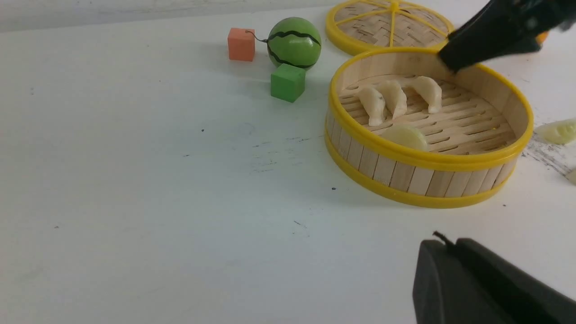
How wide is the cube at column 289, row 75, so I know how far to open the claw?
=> 0.05 m
